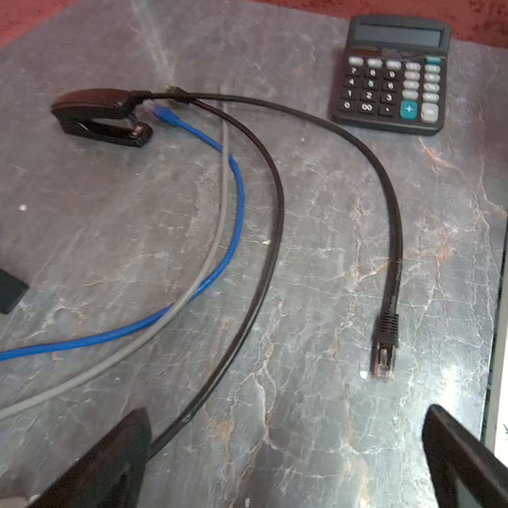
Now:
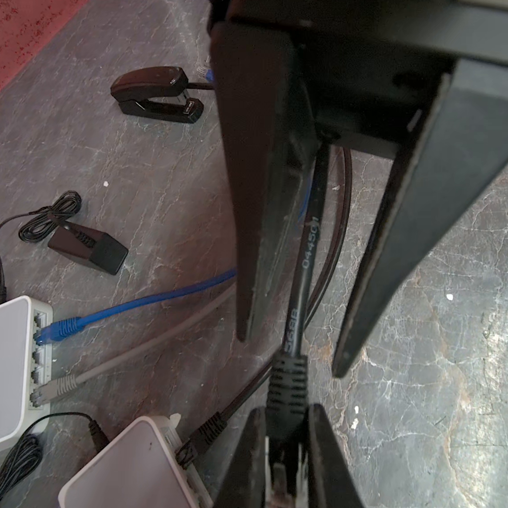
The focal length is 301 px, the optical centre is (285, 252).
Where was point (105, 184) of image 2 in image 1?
[22, 207]
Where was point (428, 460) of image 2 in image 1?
out of view
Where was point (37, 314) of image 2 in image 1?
out of view
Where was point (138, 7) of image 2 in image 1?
[102, 29]
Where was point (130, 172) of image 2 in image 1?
[53, 198]
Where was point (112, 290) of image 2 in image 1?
out of view
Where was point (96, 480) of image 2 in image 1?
out of view
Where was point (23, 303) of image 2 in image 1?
out of view
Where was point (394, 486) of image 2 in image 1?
out of view
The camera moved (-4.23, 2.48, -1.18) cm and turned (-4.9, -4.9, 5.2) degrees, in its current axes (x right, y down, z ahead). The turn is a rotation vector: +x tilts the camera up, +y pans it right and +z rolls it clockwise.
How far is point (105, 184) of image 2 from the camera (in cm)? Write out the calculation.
In image 1: (22, 207)
Lens distortion: small
Corrected for the turn = (22, 207) rotated by (4.9, 4.9, -5.2) degrees = (58, 206)
Shift in x = 58 - 105 = -47 px
Pixels from centre = 58 - 285 = -227 px
Depth = (focal length * move right - pixels from centre * move ahead) / shift = (301 * (-4.23) - (-227) * (-1.18)) / (-47) = (-1273.23 - 267.86) / (-47) = -1541.09 / (-47) = 32.8 cm
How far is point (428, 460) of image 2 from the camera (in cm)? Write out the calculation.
In image 1: out of view, so can't triangulate
Estimated depth ≈ 18.3 cm
